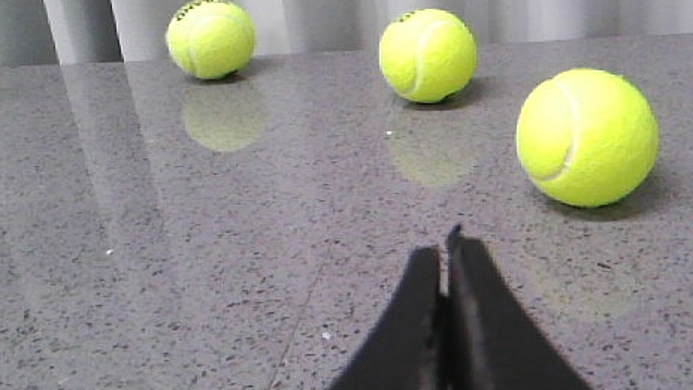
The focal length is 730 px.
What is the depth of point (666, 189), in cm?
36.9
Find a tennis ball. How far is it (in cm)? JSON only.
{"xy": [587, 135], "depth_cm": 33.1}
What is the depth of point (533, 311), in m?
0.28
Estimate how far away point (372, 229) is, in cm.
35.4
